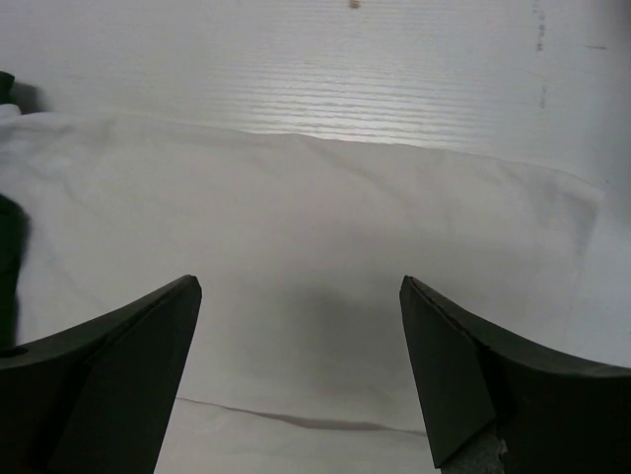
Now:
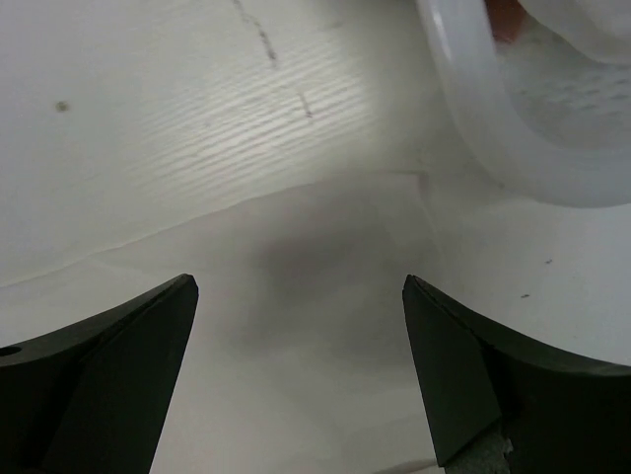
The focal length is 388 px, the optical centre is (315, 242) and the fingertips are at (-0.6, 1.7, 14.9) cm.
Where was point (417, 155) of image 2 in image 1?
[607, 176]
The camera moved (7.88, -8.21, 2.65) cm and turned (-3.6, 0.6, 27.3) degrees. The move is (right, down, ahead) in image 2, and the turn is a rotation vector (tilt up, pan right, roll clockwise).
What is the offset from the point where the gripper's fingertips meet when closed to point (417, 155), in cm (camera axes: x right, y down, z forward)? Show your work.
Same point in image 1: (607, 176)
Lens distortion: small
With the camera's turn undone = (607, 176) rotated by (3.6, -0.6, -27.3) degrees = (538, 24)
Shift in y = 24 − 155 = -131 px
Pixels from centre = 24 − 242 = -218 px
Depth = (focal length × move down − pixels from centre × move ahead) ÷ shift = (388 × (-8.21) − (-218) × 2.65) ÷ (-131) = (-3185.48 − (-577.7)) ÷ (-131) = -2607.78 ÷ (-131) = 19.9 cm
Right of the camera = (x − centre x) × depth ÷ focal length = (417 − 315) × 19.9 ÷ 388 = 5.2 cm
Down from the camera = (y − centre y) × depth ÷ focal length = (155 − 242) × 19.9 ÷ 388 = -4.5 cm
Offset = (right, down, depth) − fingertips = (5.2, -4.5, 19.9) − (-0.6, 1.7, 14.9) = (5.8, -6.2, 5.0) cm
Between the fingers? no
